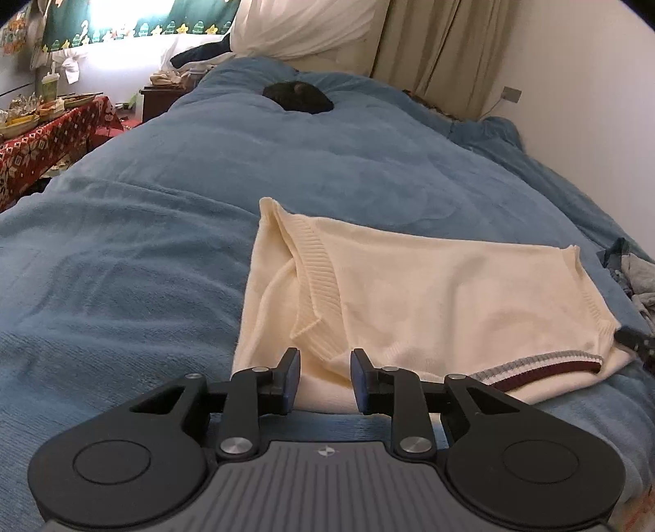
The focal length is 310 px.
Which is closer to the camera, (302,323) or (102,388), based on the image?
(102,388)

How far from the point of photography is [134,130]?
0.439 metres

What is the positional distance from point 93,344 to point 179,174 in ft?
0.852

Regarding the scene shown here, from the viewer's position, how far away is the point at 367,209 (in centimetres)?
36.0

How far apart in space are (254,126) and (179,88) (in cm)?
126.9

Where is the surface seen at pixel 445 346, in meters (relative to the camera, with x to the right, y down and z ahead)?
(0.085, 0.044, 0.205)

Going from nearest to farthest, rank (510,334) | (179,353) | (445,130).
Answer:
1. (179,353)
2. (510,334)
3. (445,130)

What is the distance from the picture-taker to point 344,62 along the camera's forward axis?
1.444 m

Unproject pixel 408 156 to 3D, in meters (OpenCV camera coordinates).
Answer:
(0.167, -0.262, 0.571)

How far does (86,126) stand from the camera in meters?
0.937

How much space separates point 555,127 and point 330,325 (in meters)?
1.702

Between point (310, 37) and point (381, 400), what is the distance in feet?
6.275

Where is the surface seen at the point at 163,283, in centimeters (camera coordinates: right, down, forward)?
(-9.6, -0.1, 16.4)

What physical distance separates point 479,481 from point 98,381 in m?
0.129

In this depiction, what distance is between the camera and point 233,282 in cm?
19.8

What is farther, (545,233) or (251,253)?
(545,233)

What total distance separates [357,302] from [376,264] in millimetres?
52

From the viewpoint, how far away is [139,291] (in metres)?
0.150

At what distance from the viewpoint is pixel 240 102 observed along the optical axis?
0.717 meters

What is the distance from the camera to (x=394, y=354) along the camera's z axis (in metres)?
0.184

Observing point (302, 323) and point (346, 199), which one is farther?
point (346, 199)

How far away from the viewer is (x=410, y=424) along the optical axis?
69 mm

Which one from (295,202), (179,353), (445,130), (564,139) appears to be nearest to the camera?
(179,353)
